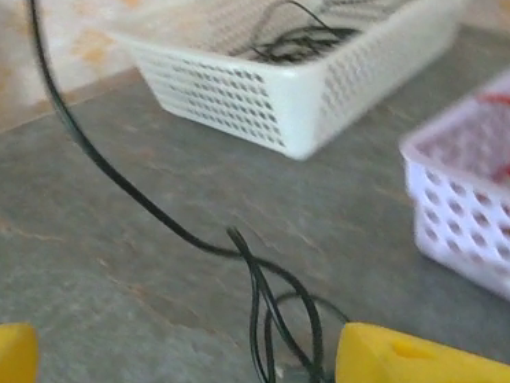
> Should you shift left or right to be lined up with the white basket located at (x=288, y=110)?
Right.
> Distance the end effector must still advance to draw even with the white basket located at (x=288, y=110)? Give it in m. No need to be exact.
0.32m.
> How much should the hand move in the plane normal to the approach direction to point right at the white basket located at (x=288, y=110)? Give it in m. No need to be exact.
0.08m right; 0.08m down.
